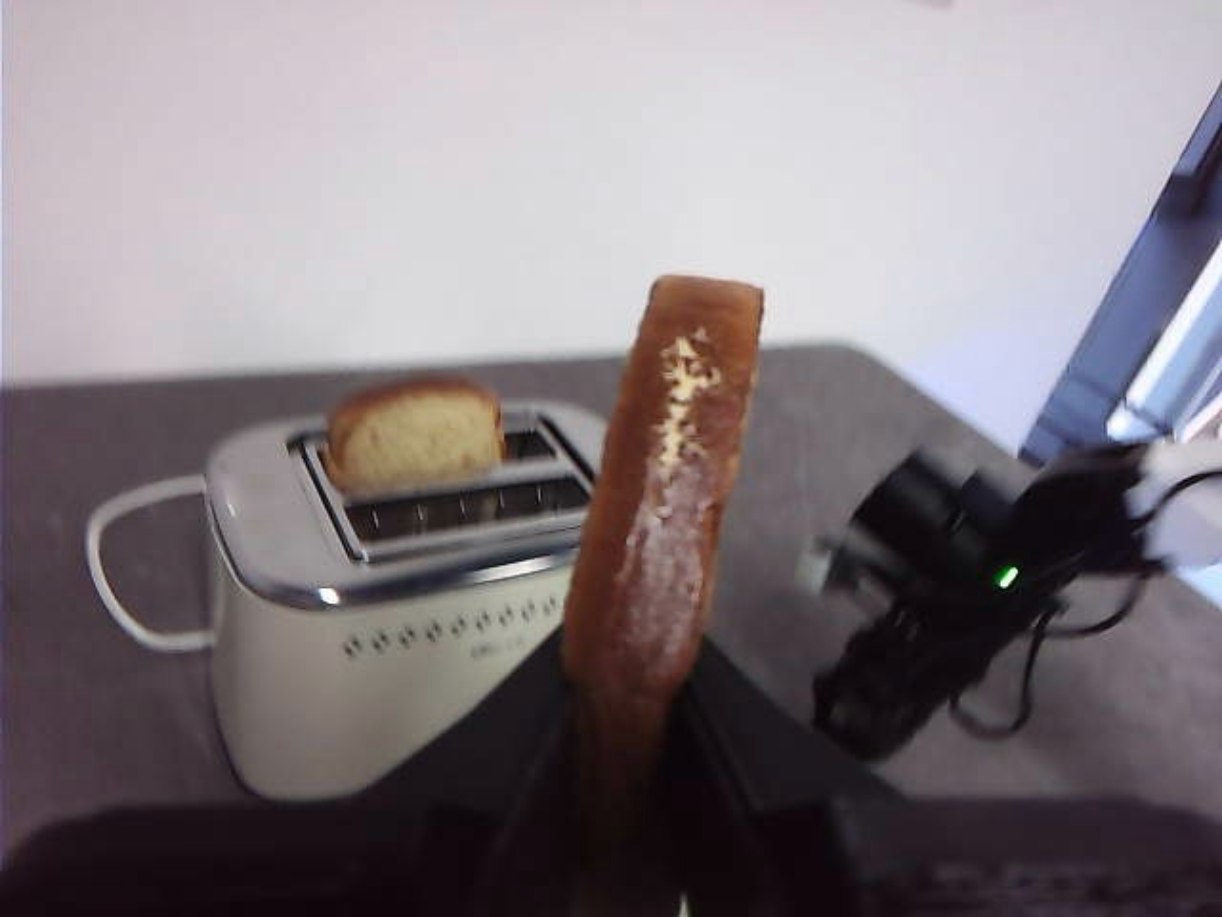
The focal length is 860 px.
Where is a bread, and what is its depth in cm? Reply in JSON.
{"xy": [422, 430], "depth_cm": 50.0}
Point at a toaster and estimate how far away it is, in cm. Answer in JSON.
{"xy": [371, 616], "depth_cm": 42.0}
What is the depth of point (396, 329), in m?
0.939
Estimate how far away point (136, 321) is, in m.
0.798
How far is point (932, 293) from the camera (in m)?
1.399
